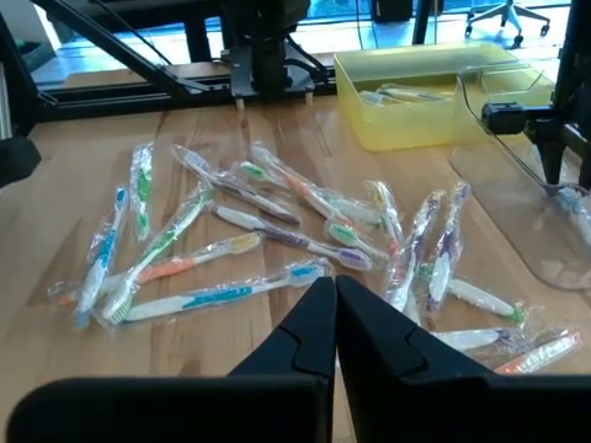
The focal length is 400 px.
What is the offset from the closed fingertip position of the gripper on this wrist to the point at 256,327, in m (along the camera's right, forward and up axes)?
(-0.044, 0.213, -0.067)

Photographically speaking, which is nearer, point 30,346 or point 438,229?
point 30,346

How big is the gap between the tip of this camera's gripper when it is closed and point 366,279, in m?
0.25

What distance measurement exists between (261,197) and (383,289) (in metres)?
0.17

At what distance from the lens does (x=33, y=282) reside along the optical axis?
36.5cm

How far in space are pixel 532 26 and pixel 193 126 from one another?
3.64m

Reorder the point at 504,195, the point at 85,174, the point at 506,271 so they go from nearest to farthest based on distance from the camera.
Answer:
1. the point at 506,271
2. the point at 504,195
3. the point at 85,174

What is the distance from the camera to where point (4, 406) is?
28.1 cm

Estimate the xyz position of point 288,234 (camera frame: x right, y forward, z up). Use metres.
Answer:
(-0.006, 0.393, -0.013)

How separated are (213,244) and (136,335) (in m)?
0.11

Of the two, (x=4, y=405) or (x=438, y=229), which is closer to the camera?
(x=4, y=405)

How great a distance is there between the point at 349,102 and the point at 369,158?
9.4 centimetres

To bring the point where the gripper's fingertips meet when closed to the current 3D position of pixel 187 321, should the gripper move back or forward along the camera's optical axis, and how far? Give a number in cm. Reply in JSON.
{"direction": "forward", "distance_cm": 21.9}

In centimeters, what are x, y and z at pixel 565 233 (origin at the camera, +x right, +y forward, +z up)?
(27.1, 39.1, -1.2)

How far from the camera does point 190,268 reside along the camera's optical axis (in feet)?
1.22

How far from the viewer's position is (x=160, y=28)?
89.5 cm

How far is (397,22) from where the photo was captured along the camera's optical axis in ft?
10.71

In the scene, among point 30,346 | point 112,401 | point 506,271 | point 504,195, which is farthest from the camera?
point 504,195

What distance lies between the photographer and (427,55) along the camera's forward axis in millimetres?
627

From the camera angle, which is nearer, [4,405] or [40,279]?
[4,405]

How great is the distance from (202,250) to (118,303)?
9.0cm

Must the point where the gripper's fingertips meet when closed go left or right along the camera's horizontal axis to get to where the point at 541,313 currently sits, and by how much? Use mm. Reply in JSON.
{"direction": "right", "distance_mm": 190}

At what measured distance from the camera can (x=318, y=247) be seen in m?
0.38

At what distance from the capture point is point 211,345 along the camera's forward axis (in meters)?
0.31

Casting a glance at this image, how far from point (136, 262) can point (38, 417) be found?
364 mm

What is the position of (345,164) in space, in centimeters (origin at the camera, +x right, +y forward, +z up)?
(6.2, 49.0, 7.0)

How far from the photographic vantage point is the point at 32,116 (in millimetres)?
582
